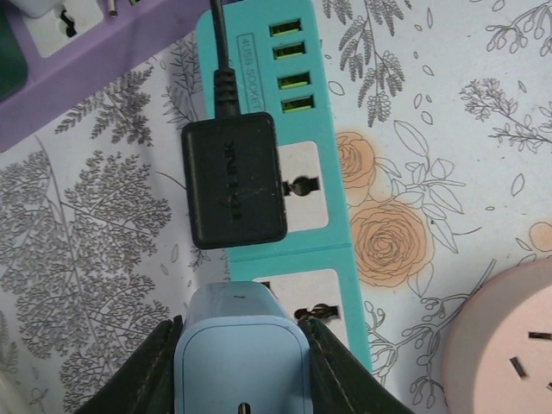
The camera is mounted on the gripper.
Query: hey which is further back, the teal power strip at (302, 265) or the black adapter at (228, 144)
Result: teal power strip
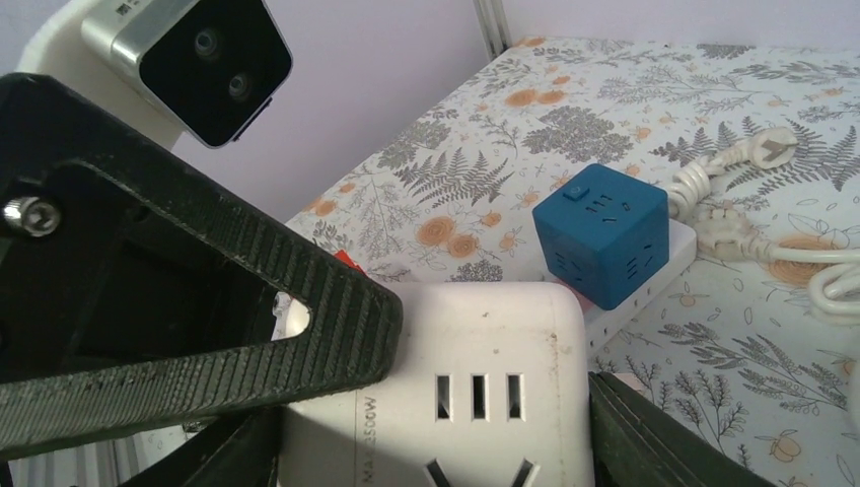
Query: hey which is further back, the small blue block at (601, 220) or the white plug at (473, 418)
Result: small blue block
